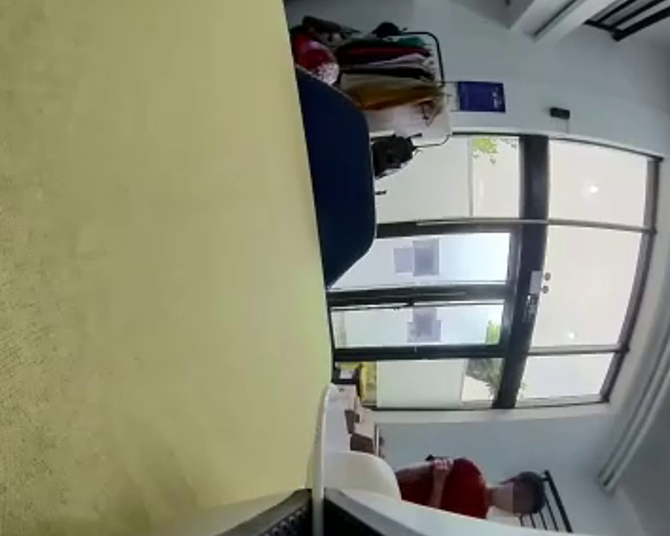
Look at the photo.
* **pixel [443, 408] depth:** 3.671 m.
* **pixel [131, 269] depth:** 0.104 m.
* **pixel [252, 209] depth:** 0.227 m.
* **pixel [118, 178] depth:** 0.104 m.
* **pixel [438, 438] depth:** 3.423 m.
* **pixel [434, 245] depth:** 3.218 m.
